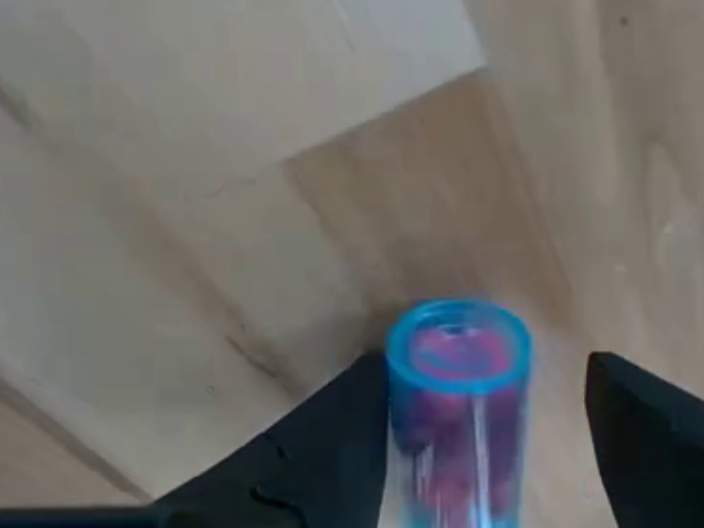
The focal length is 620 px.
<question>Please estimate the fingertips' distance from the blue bottle located at 456,443. Use meters.</question>
<answer>0.015 m</answer>
